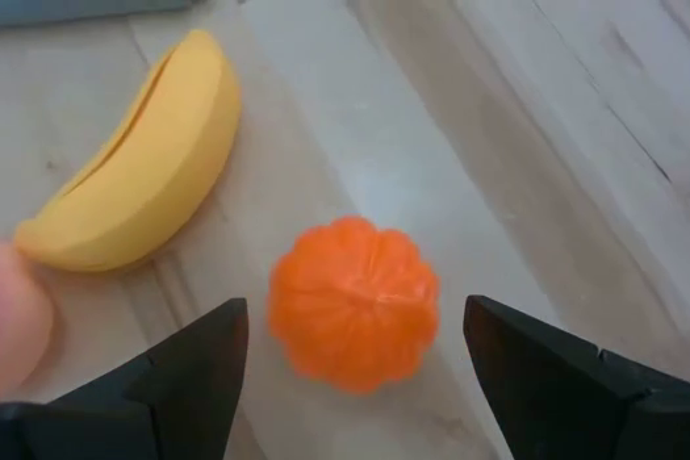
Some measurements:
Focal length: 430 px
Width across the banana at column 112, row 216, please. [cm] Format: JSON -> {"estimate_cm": 3.3}
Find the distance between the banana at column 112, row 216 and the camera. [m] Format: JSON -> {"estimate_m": 0.125}
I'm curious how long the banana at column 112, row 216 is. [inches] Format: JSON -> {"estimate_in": 3.3}
